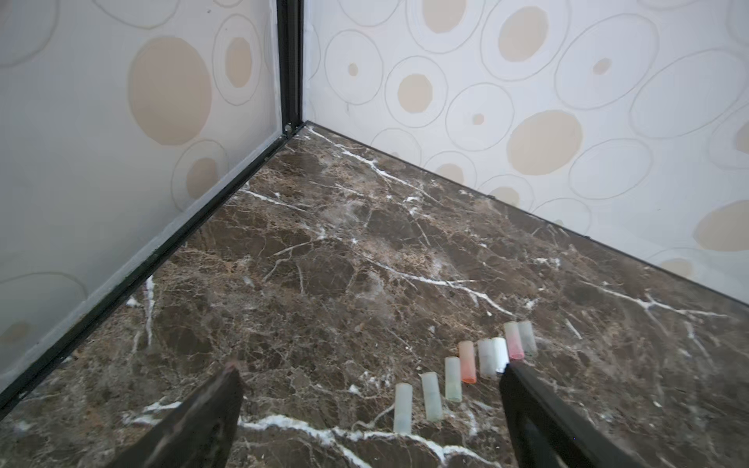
Input: Gripper needs to face the frosted translucent plastic pen cap at (430,385). What's the shift across and up/down? Measure in centimetres.
Output: 5.6 cm right, then 14.5 cm down.
Input: How far ahead, along the approach direction, is the frosted translucent plastic pen cap at (430,385) from the gripper fingers? Measure in centimetres.
Output: Around 9.9 cm.
